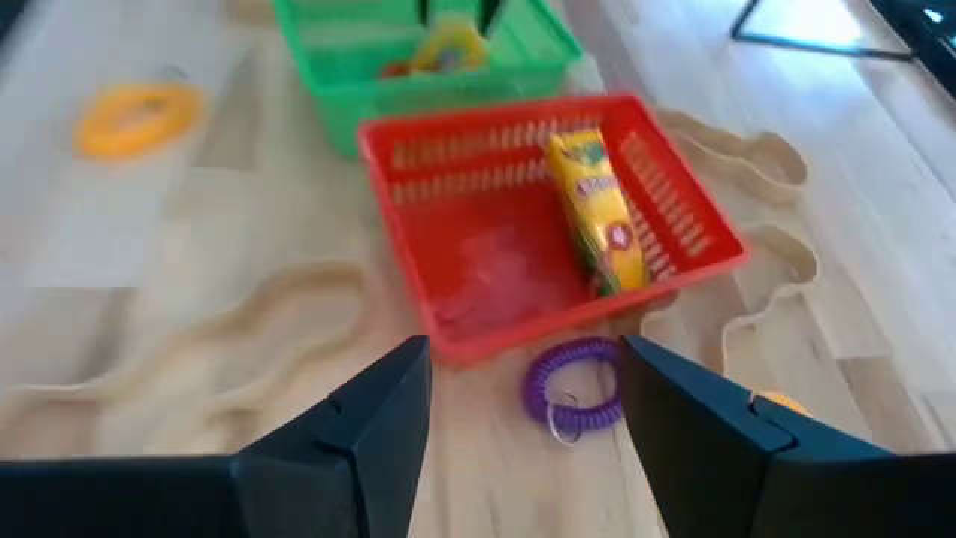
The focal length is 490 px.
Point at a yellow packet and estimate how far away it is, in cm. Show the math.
Location: (592, 195)
Edge pixels: (570, 220), (625, 200)
Span in pixels = √((625 - 570)² + (220 - 200)²) = 59 px
Actual span ≈ 2.9 cm
Depth = focal length · actual span / span in pixels = 490 · 2.9 / 59 = 24.1 cm
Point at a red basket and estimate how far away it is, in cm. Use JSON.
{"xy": [466, 192], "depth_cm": 26.5}
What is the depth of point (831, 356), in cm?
26.6
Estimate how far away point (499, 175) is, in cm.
26.5
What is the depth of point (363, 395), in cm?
7.4
